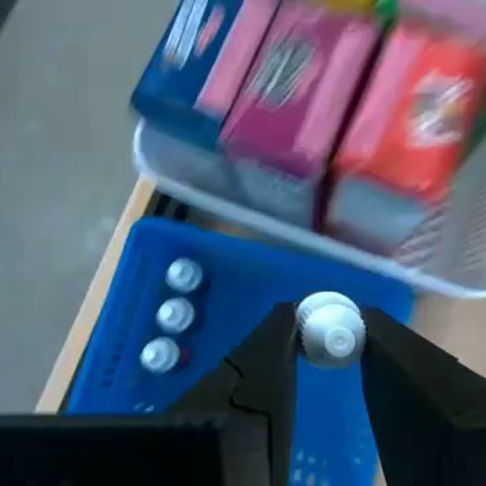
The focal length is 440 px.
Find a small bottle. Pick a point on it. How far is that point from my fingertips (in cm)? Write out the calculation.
Where the fingertips would meet: at (327, 323), depth ≈ 11.0 cm
Small bottle: at (162, 353), depth ≈ 23.1 cm
Forward = object depth − fingertip depth = 23.1 − 11.0 = 12.1 cm
Right of the fingertips ≈ -7.6 cm
Down from the fingertips ≈ 3.7 cm
Total distance = √(forward² + right² + down²) = √(12.1² + (-7.6)² + 3.7²) = 14.8 cm
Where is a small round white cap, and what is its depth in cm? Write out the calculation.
Position in the image: (185, 270)
Opposite edges: (166, 275), (201, 275)
Size in the image = 201 − 166 = 35 px
Real size ≈ 1.9 cm
Distance = focal length × real size ÷ size in the image = 440 × 1.9 ÷ 35 = 23.9 cm
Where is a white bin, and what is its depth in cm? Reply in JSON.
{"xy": [467, 257], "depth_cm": 25.1}
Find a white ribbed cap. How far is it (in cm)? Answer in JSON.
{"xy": [327, 312], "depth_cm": 9.6}
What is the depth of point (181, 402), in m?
0.061
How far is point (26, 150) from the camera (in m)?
1.223
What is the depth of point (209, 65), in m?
0.171
